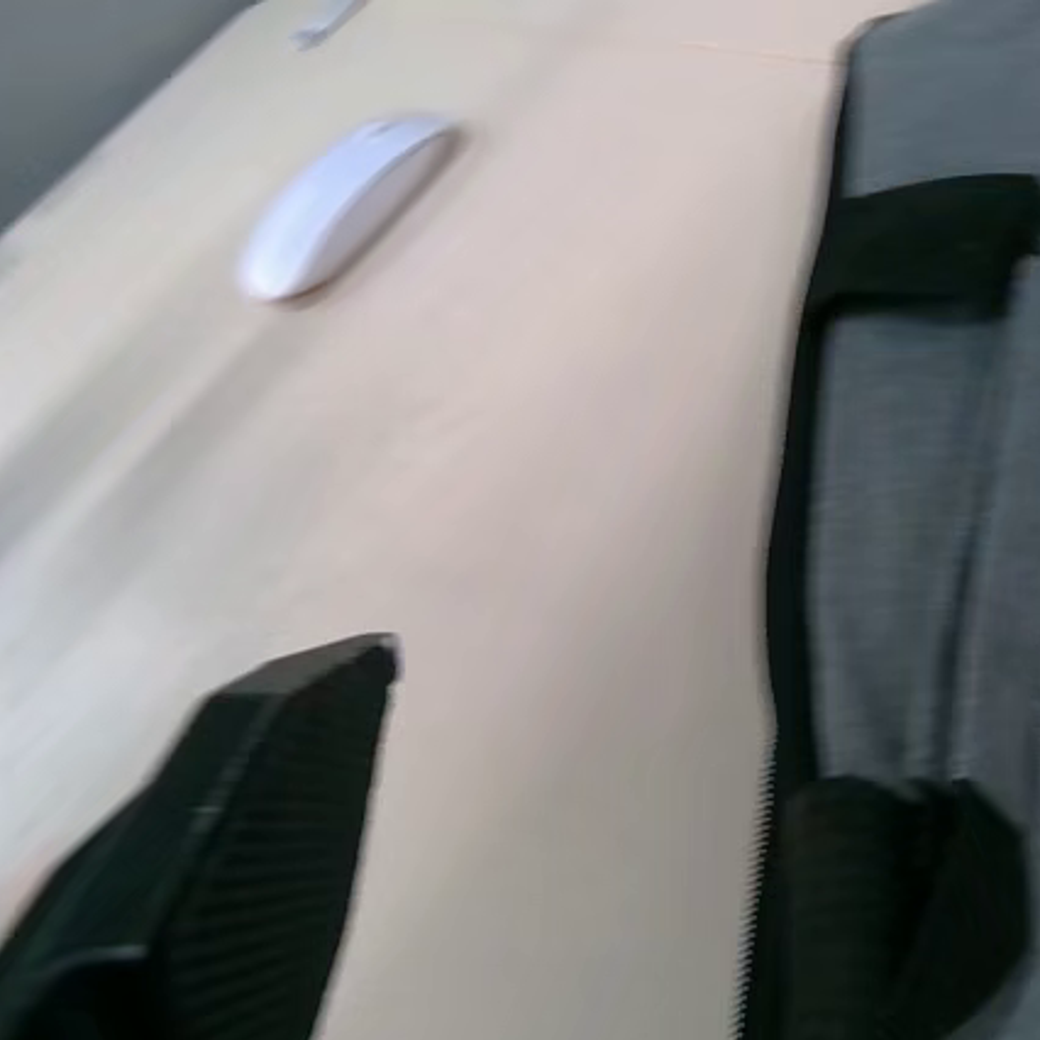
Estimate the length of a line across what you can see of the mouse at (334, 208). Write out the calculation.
True size: about 11.5 cm
Edges: (247, 296), (429, 115)
Apparent size = sqrt((429 - 247)^2 + (296 - 115)^2) = 257 px
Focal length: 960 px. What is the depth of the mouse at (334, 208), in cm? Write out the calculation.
Depth = focal length * true size / apparent size = 960 * 11.5 / 257 = 43.0 cm
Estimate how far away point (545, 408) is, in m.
0.285
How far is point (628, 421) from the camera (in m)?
0.266
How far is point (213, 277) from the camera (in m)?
0.433
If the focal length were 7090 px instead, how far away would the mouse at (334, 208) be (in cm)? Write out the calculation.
Depth = focal length * true size / apparent size = 7090 * 11.5 / 257 = 317.3 cm
